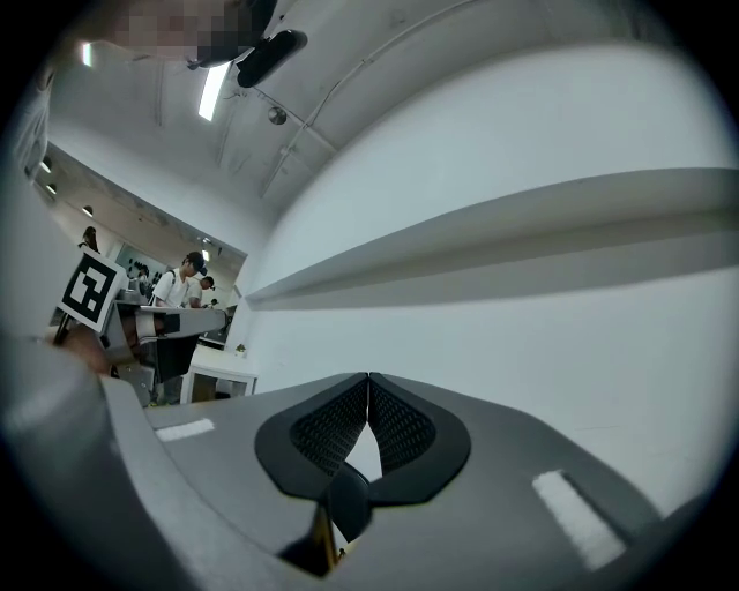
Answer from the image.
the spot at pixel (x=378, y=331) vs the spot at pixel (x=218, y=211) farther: The spot at pixel (x=218, y=211)
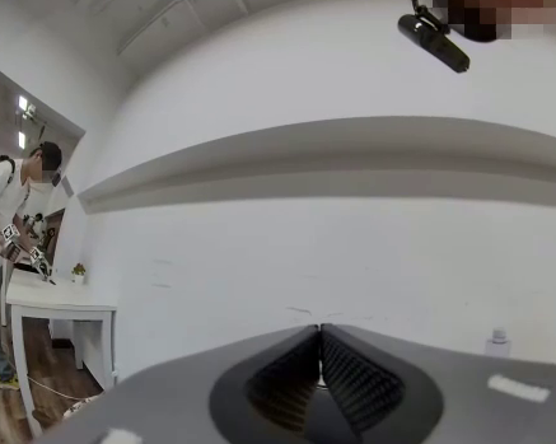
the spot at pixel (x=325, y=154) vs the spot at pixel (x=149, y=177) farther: The spot at pixel (x=149, y=177)
